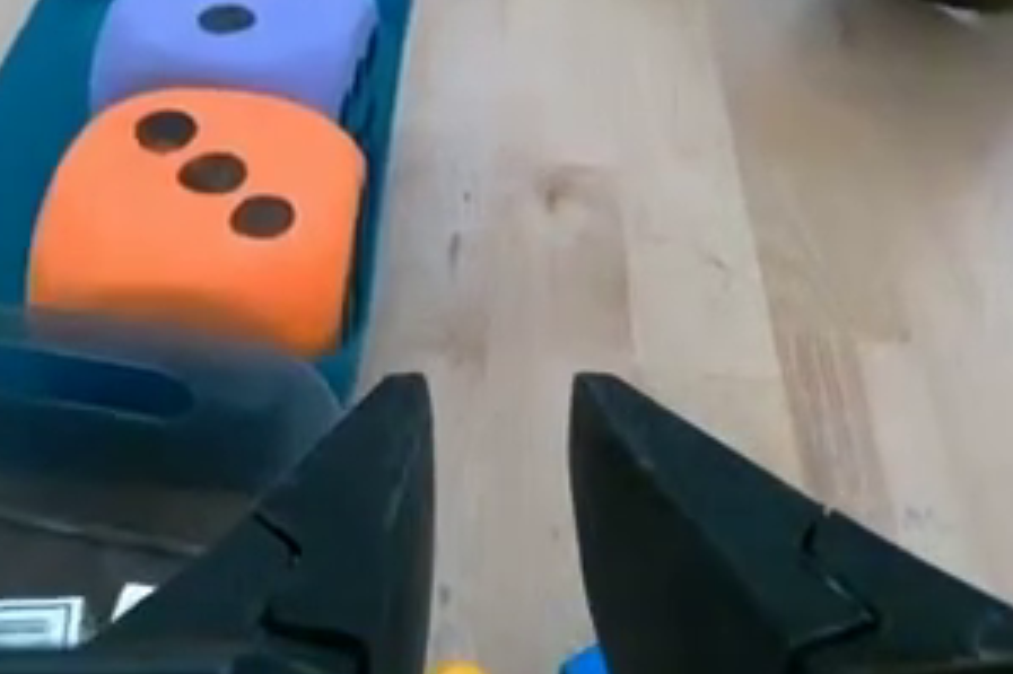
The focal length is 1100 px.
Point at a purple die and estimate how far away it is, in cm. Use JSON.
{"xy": [242, 15], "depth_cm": 33.9}
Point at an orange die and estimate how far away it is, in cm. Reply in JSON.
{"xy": [198, 218], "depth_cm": 27.2}
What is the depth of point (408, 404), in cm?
9.7
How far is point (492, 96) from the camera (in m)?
0.449
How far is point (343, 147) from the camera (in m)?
0.296
